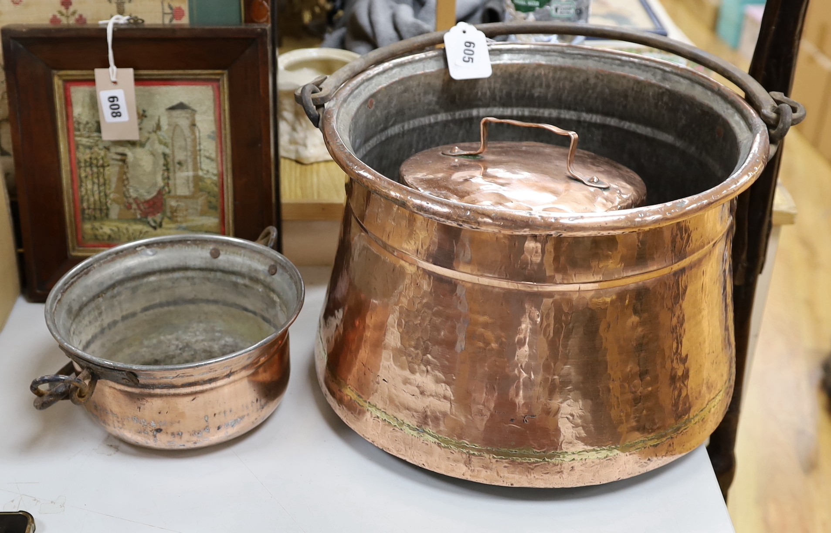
### I'm checking: the small copper pot further than 100 inches from the camera? (Y/N)
N

### What is the range offset of the iron swing handle at x=743, y=79 behind the large copper cauldron at x=538, y=281?
around 6.1 inches

### What is the depth value of the string on tag at x=110, y=41?
around 47.1 inches

### Estimate the real-world distance between the string on tag at x=110, y=41 and the auction tag at x=117, y=105.
around 2.6 inches

### Please report the distance between the lens and the copper lid.
around 44.6 inches

### how far between the iron swing handle at x=743, y=79 and the copper lid at x=525, y=175
around 8.4 inches

